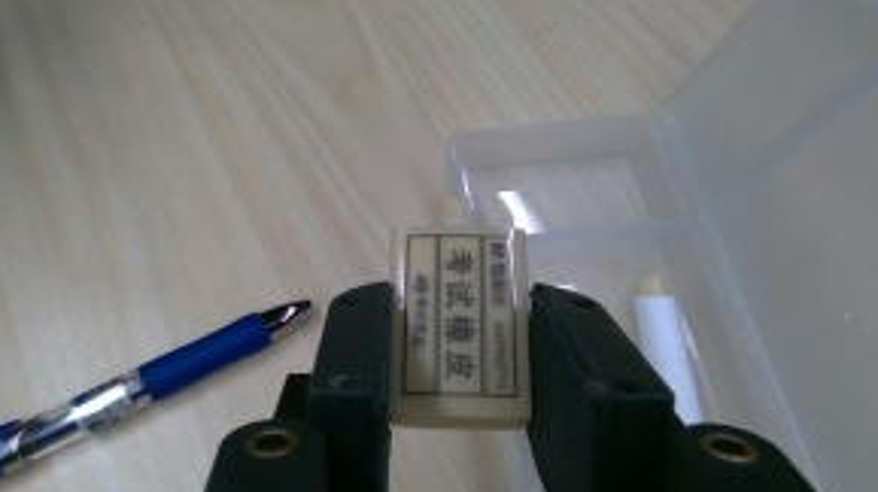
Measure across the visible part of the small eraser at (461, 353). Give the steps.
Actual span ≈ 2.7 cm
Endpoints: (461, 229), (461, 426)
Span in pixels = 426 − 229 = 197 px
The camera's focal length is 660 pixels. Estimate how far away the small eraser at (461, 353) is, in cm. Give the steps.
Distance from the camera = focal length × actual span / span in pixels = 660 × 2.7 / 197 = 9.0 cm
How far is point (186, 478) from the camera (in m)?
0.189
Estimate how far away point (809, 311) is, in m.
0.173
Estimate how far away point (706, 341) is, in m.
0.208
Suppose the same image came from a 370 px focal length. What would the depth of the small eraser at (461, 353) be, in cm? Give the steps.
Distance from the camera = focal length × actual span / span in pixels = 370 × 2.7 / 197 = 5.1 cm
